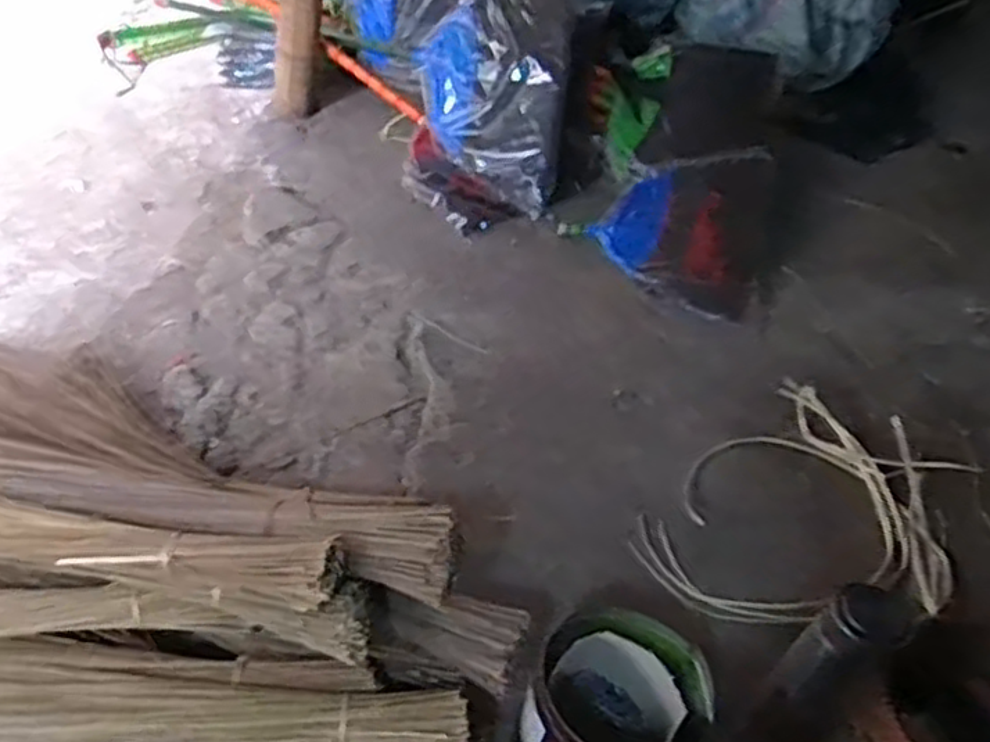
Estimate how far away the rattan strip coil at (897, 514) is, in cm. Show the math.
Endpoints: (627, 541), (945, 543)
Actual size ~ 37.1 cm
Size in pixels = sqrt((945 - 627)**2 + (543 - 541)**2) = 318 px
Focal length ~ 880 px
Depth = focal length * actual size / size in pixels = 880 * 37.1 / 318 = 102.7 cm
